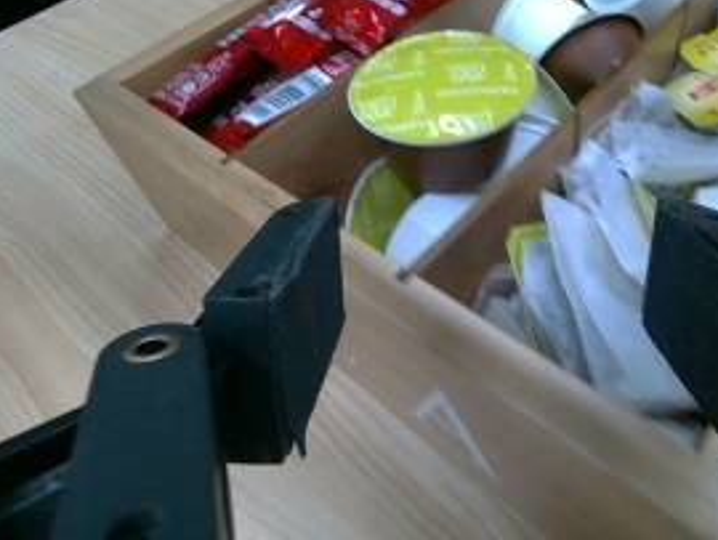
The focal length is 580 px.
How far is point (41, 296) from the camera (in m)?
0.237
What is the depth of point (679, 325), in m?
0.087
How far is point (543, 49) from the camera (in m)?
0.229
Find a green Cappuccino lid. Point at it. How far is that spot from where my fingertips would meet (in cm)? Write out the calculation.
Where the fingertips would meet: pixel (494, 254), depth ≈ 11.2 cm
Green Cappuccino lid: pixel (440, 91), depth ≈ 16.1 cm
Forward = object depth - fingertip depth = 16.1 - 11.2 = 4.9 cm
Right of the fingertips ≈ -1.1 cm
Down from the fingertips ≈ -4.2 cm
Distance = √(forward² + right² + down²) = √(4.9² + (-1.1)² + (-4.2)²) = 6.5 cm
